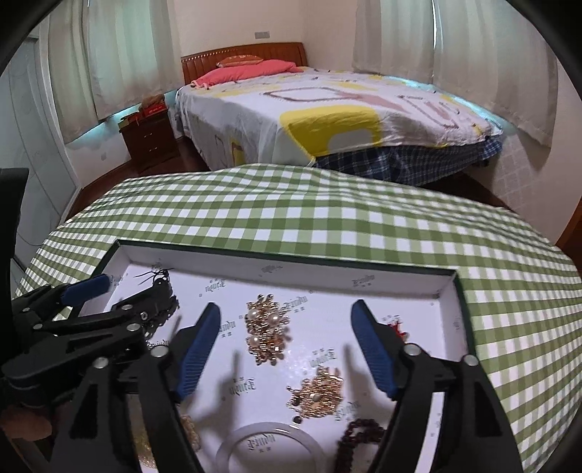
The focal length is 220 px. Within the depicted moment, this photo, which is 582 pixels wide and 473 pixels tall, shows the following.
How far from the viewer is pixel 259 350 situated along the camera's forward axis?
147 mm

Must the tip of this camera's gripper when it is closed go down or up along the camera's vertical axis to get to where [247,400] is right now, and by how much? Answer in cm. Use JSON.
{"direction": "down", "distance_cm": 6.4}

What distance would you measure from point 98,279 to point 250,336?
0.149 m

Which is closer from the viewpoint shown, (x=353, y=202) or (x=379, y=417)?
(x=379, y=417)

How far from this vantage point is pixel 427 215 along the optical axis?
8.80 inches

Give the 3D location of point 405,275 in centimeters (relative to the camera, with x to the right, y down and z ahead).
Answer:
(9.1, 2.0, 15.0)

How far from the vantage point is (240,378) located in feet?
0.442

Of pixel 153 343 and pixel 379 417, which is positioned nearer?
pixel 379 417

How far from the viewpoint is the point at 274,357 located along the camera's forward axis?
14.3cm

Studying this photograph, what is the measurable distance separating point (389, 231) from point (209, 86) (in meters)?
1.817

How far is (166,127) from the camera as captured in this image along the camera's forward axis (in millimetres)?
1515

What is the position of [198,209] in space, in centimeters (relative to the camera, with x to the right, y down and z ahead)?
(-11.0, -5.2, 26.9)

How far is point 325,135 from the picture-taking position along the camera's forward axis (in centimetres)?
34.9

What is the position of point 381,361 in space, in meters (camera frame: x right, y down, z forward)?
(0.038, 0.044, 0.074)

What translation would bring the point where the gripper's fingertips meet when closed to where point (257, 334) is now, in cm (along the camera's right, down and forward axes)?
(-2.1, 2.6, 2.6)

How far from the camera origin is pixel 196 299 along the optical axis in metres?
0.180

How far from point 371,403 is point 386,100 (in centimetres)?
69.7

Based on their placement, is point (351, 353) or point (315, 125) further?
point (315, 125)

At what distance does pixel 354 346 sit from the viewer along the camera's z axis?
0.470ft

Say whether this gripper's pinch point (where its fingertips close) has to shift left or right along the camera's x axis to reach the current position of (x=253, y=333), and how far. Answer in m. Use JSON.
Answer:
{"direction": "left", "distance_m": 0.024}

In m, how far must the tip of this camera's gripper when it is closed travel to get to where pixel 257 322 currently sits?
0.043

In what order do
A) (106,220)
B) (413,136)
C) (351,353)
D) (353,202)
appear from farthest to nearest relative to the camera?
(413,136), (106,220), (353,202), (351,353)

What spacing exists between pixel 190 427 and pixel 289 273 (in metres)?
0.139

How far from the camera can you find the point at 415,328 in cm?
14.4

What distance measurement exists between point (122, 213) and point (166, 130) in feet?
5.756

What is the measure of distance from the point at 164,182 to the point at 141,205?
12.4 cm

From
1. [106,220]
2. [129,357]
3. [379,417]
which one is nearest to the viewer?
[129,357]
